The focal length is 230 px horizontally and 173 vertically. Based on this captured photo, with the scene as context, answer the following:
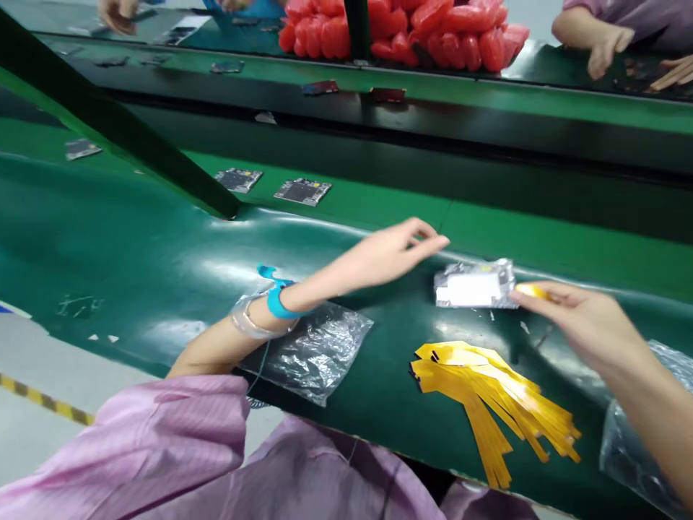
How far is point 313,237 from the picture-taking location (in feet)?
1.28

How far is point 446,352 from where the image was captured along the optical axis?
27.8 centimetres

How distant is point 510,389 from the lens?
0.24m

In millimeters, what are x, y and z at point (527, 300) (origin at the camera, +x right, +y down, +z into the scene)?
(190, 57, 208)

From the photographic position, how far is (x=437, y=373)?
0.892 feet

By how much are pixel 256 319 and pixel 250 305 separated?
2.2 centimetres

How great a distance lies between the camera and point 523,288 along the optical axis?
0.23 m

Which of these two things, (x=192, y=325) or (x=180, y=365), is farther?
(x=192, y=325)

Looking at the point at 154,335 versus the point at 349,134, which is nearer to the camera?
the point at 154,335

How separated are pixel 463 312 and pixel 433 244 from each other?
15.2 centimetres

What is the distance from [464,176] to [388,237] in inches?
11.38

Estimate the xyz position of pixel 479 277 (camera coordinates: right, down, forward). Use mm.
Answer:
(161, 28, 250)

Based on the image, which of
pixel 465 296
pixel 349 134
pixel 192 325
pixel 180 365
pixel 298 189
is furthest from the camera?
pixel 349 134

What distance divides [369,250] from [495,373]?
26.1 centimetres

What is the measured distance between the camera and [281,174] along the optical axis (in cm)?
49.1

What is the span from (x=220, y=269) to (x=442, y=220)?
38.5 cm

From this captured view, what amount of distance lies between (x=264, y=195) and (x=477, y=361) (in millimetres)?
508

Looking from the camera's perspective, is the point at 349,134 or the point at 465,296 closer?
the point at 465,296

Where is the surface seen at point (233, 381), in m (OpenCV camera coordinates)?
(-0.108, 0.159, 0.249)

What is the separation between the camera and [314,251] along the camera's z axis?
382 mm

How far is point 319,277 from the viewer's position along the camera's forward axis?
230mm

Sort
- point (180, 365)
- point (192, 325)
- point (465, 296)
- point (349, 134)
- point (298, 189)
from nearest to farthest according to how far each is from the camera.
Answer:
point (465, 296) → point (180, 365) → point (192, 325) → point (298, 189) → point (349, 134)

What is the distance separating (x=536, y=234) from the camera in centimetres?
32.9
